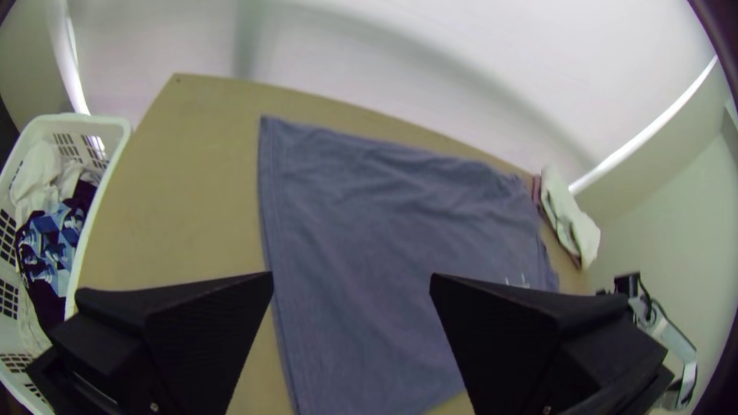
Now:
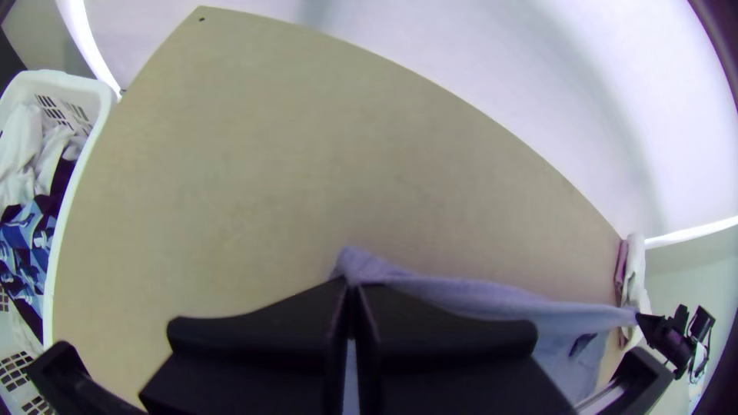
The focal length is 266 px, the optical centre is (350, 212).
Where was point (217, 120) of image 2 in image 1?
[198, 129]
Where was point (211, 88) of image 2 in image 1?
[192, 115]
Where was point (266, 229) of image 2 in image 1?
[226, 171]
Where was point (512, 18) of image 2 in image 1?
[355, 42]
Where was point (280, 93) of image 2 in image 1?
[228, 114]
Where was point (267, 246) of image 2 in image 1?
[227, 178]
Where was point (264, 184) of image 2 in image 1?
[224, 153]
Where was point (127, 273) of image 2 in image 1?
[150, 203]
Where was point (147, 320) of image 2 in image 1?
[160, 226]
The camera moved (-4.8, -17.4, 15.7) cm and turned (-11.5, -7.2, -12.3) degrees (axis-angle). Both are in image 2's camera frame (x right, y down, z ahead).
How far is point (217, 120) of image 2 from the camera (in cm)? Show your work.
Same point in image 1: (198, 129)
Lens distortion: too large to triangulate
Depth ≈ 19.3 cm
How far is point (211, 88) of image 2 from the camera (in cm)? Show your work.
Same point in image 1: (192, 115)
Lens distortion: too large to triangulate
Depth ≈ 19.6 cm
